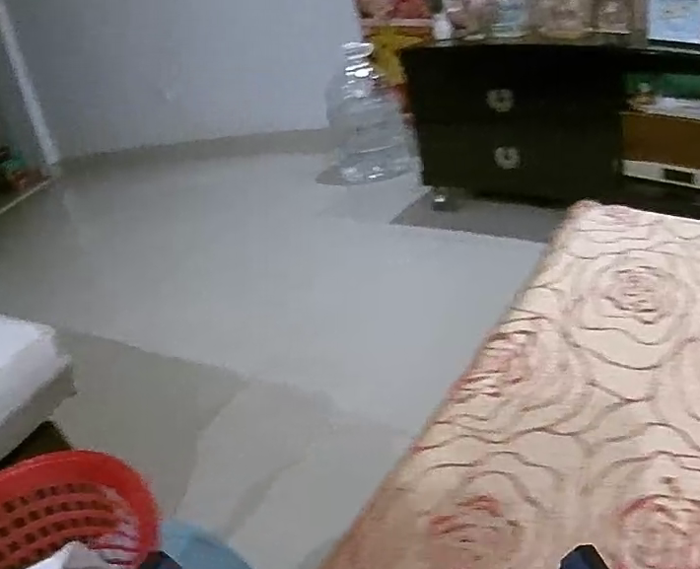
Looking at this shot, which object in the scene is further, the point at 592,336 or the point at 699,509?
the point at 592,336

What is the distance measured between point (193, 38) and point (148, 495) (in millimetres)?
2451

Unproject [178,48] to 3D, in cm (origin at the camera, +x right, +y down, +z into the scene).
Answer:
(-72.8, -104.4, 243.2)

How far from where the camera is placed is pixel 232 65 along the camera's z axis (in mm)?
2325

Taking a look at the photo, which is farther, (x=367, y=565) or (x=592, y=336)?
(x=592, y=336)

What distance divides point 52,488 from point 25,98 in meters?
3.671

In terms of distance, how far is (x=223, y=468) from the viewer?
0.929m

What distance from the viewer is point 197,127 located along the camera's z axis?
2.622 m

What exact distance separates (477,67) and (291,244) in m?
0.659

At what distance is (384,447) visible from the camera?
2.942 ft

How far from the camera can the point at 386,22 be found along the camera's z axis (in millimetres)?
1811

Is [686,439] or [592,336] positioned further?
[592,336]

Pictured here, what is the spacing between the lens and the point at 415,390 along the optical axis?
99.5cm

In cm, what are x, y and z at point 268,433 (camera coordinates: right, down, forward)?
(-13.6, 24.3, 97.9)

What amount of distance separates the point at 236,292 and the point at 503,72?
799 millimetres

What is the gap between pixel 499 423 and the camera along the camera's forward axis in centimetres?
33.8

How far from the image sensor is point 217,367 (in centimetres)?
118.7
